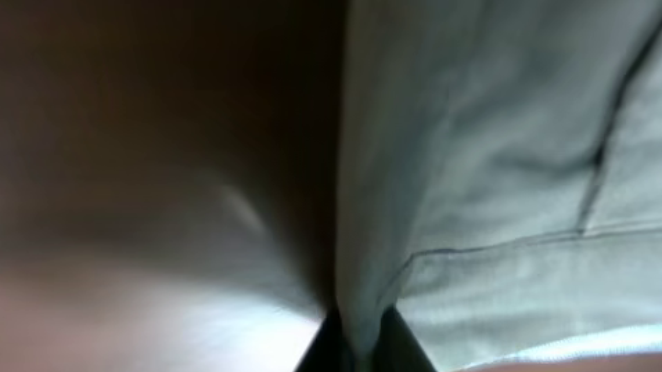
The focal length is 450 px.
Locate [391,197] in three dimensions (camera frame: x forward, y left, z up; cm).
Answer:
(8.2, -1.1, -0.2)

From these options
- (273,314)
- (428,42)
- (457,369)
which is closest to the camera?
(428,42)

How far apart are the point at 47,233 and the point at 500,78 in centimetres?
7.7

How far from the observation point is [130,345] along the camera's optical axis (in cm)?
9.3

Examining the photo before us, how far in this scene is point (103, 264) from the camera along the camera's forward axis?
7.9 cm

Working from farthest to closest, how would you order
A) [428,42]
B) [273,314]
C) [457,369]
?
[457,369], [273,314], [428,42]

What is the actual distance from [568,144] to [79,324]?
99mm

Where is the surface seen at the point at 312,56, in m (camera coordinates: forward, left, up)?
(0.064, 0.003, 0.019)

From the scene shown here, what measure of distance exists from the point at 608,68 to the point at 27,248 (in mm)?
102

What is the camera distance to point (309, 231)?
8.3 cm

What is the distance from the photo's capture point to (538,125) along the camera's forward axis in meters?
0.08

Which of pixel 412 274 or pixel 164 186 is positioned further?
pixel 412 274

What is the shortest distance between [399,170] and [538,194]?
34mm

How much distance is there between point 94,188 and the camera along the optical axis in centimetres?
7.0

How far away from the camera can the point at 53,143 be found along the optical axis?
65mm

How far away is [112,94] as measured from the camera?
62mm

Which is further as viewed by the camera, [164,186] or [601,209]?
[601,209]

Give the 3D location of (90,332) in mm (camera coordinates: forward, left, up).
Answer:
(89, 45, -28)

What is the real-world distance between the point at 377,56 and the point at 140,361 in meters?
0.08

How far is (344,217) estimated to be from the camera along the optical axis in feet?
0.27

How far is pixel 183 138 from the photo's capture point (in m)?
0.07

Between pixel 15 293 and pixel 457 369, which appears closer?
pixel 15 293

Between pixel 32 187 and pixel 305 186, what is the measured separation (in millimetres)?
40
